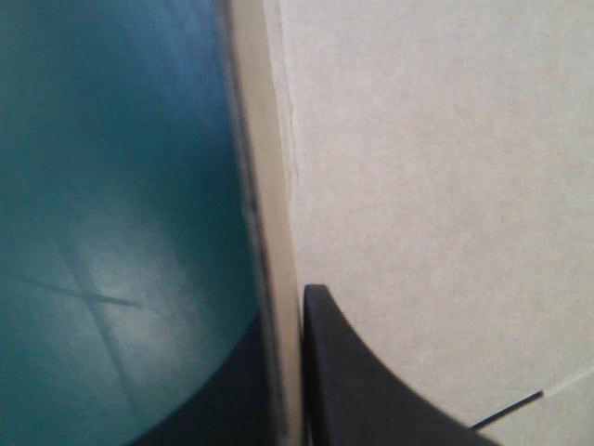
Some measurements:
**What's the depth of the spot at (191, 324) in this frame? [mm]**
About 217mm.

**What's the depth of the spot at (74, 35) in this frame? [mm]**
About 193mm.

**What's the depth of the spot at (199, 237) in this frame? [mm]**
About 211mm.

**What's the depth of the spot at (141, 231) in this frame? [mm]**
About 208mm.

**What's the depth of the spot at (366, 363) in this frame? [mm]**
About 80mm.

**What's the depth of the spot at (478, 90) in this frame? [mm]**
About 217mm.

